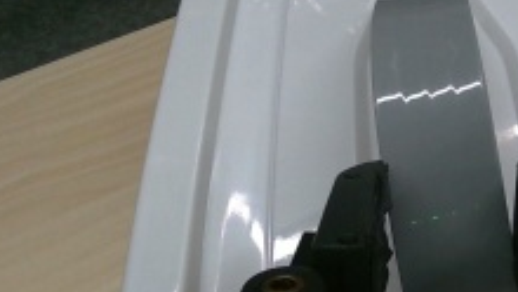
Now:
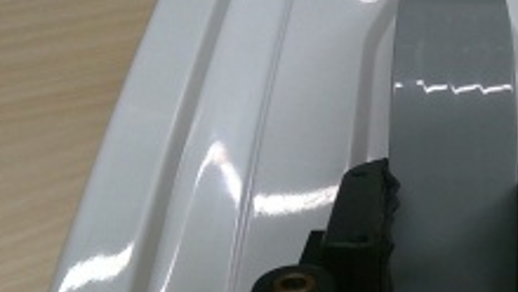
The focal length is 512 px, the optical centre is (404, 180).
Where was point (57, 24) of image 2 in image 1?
[162, 69]
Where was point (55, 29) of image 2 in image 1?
[161, 73]
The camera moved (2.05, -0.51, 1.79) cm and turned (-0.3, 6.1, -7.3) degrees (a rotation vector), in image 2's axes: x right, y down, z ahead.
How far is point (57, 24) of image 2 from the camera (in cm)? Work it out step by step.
In image 1: (162, 69)
Lens distortion: small
With the camera's turn undone = (162, 69) rotated by (0.3, -6.1, 7.3) degrees = (109, 25)
Shift in x = 109 - 57 = 52 px
Pixels from centre = 109 - 404 = -295 px
Depth = (focal length * move right - pixels from centre * move ahead) / shift = (512 * 2.05 - (-295) * 1.79) / 52 = (1049.6 - (-528.05)) / 52 = 1577.65 / 52 = 30.3 cm
